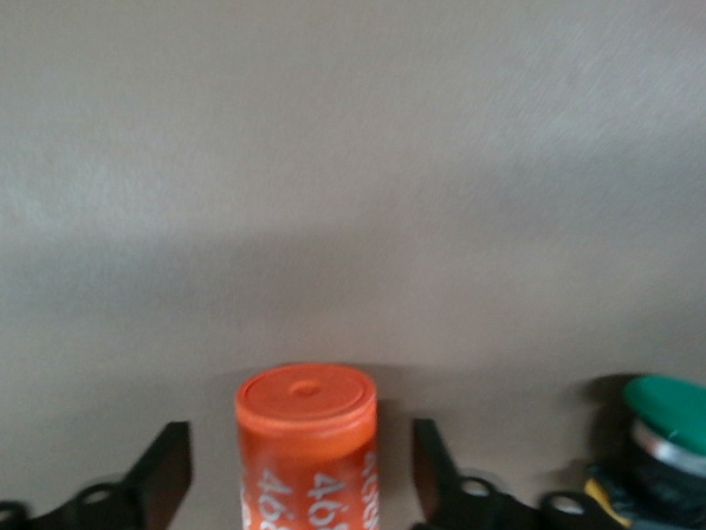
Imagine arms parked at each side of the frame. Which arm, right or left, would need to stretch less to reach the green-capped button at (667,404)?
right
Say the green-capped button at (667,404) is blown rightward. Does it drift toward the middle or the edge of the image?
the edge
